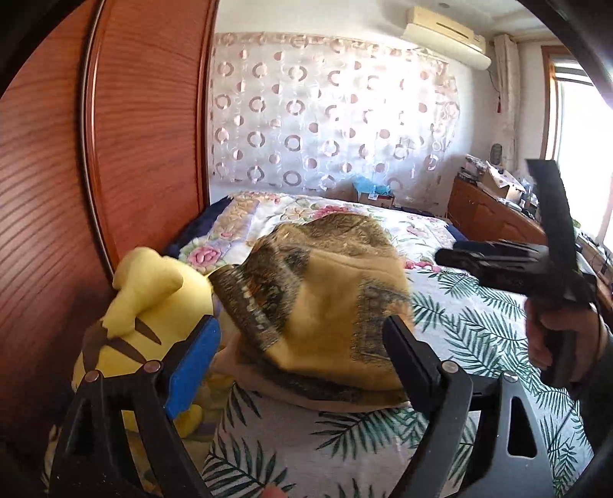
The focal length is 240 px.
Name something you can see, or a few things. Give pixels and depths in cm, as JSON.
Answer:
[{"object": "yellow plush toy", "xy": [149, 306], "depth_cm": 33.7}, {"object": "pale folded garment", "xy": [343, 406], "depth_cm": 15.8}, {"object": "bed", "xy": [471, 318], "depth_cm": 25.9}]

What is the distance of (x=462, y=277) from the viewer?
1.103 feet

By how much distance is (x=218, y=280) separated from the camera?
147mm

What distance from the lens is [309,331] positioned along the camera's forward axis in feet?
0.561

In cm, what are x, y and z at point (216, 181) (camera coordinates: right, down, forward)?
(-74.8, -68.9, 195.0)

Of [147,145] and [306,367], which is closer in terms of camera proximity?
[306,367]

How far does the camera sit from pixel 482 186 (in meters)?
1.448

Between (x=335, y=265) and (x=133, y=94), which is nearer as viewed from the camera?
(x=335, y=265)

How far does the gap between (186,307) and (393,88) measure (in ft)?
6.719

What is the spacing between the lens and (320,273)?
22.2 centimetres

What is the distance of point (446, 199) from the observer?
1904mm

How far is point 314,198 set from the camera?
1.358 m

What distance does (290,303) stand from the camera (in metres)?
0.184

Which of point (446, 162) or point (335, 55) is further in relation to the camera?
point (446, 162)

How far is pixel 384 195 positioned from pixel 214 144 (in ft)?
4.865

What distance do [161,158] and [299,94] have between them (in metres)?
1.351

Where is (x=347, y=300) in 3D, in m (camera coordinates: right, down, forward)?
(0.041, 0.036, 0.200)

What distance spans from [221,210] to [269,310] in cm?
98.8
